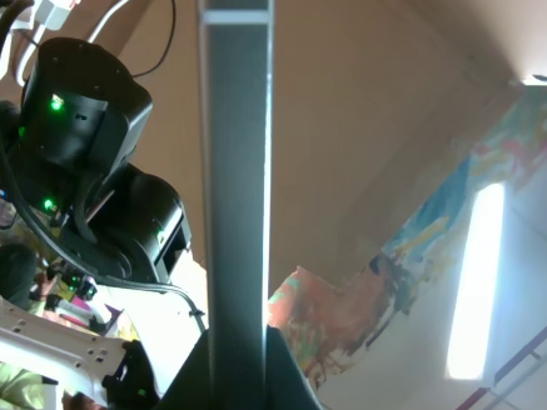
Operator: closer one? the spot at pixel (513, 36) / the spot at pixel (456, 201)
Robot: spot at pixel (513, 36)
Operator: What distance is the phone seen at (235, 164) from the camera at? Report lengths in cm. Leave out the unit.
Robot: 5
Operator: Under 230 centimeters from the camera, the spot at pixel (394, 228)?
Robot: Yep
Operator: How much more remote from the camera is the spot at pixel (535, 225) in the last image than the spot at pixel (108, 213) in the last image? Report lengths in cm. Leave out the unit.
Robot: 225
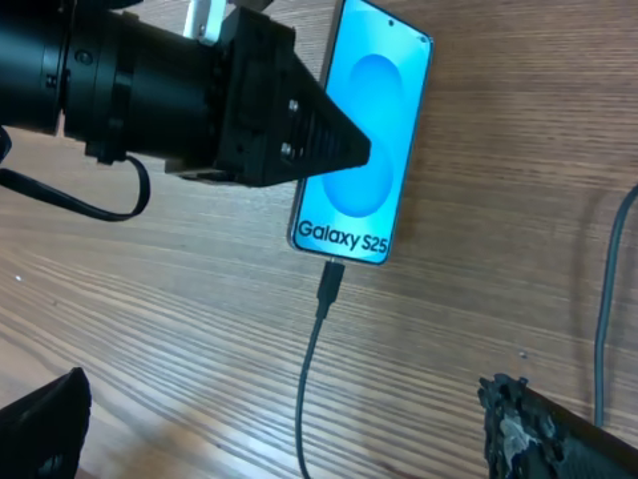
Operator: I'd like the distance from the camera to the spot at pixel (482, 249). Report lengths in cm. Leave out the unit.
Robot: 27
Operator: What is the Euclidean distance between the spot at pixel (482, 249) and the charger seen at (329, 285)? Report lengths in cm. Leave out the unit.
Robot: 10
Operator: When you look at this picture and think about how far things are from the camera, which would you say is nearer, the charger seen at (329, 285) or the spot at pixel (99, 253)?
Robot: charger seen at (329, 285)
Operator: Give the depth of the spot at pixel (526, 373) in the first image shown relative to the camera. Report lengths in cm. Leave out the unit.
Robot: 237
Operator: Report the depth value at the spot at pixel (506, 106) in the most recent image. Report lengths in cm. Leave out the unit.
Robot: 26
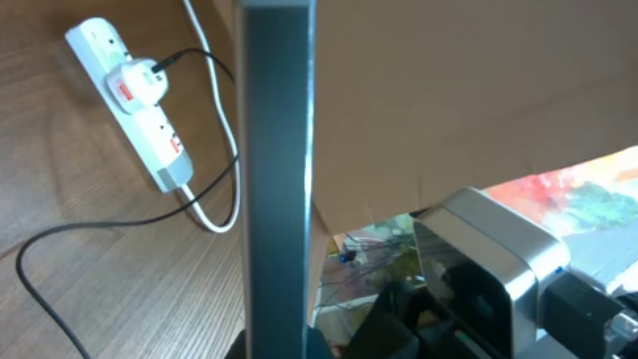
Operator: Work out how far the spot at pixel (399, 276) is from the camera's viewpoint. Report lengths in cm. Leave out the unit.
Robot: 247
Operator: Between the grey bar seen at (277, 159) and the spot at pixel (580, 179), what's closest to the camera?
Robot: grey bar seen at (277, 159)
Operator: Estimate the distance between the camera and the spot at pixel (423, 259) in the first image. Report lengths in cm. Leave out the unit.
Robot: 273
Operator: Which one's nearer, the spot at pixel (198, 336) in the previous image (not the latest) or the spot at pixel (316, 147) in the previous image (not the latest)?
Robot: spot at pixel (316, 147) in the previous image (not the latest)
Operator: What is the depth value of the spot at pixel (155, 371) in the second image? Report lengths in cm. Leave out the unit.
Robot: 38
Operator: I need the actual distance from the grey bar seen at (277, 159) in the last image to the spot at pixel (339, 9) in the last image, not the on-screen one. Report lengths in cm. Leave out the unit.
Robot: 79
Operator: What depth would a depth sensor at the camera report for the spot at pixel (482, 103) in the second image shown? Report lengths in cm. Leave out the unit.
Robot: 27
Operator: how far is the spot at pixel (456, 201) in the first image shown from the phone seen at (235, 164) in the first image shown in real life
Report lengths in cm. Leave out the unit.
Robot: 279
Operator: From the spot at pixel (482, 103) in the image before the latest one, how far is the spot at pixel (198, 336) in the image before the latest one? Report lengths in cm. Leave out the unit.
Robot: 27
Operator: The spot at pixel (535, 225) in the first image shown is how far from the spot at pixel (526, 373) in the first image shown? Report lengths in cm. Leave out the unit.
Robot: 85
